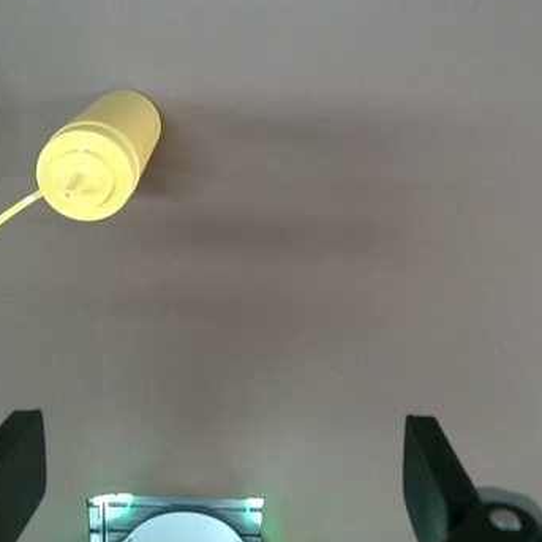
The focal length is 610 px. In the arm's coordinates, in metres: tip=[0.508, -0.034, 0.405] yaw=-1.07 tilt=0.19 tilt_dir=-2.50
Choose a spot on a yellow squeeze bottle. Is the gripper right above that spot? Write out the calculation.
Yellow squeeze bottle: pixel (89, 169)
Spot straight below the gripper: (240, 133)
Offset right in the picture ~ -0.093 m
Offset up in the picture ~ 0.014 m (measured parallel to the ground, though from here the point appears below the landing spot)
Picture right, in the arm's axes = (cos(yaw), sin(yaw)) = (cos(-1.07), sin(-1.07)) = (0.480, -0.877)
Picture up, in the arm's axes = (-sin(yaw), cos(yaw)) = (0.877, 0.480)
Move = offset right * picture right + offset up * picture up = -0.093 * (0.480, -0.877) + 0.014 * (0.877, 0.480) = (-0.032, 0.088) m
New position = tip + move = (0.508, -0.034) + (-0.032, 0.088) = (0.476, 0.054) m
Distance to move = sqrt((-0.032)**2 + 0.088**2) = 0.094 m
Lined up (within 0.02 m)? 0.094 >= 0.02, so no
